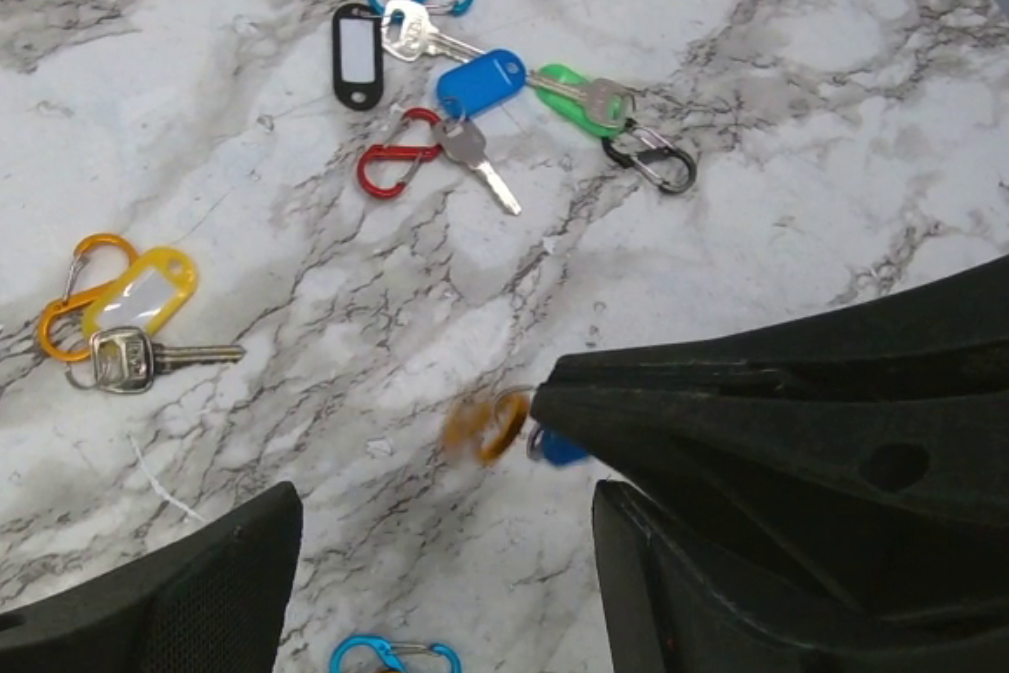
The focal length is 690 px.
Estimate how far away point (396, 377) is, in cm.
28.5
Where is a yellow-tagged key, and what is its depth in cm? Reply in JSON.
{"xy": [126, 316], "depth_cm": 25.3}
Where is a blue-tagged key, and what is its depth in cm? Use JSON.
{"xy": [483, 81], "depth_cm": 31.2}
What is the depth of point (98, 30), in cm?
27.3
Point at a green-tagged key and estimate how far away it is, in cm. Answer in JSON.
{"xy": [572, 93], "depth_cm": 32.5}
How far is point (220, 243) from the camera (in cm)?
27.3
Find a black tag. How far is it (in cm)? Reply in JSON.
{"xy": [358, 56], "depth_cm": 29.9}
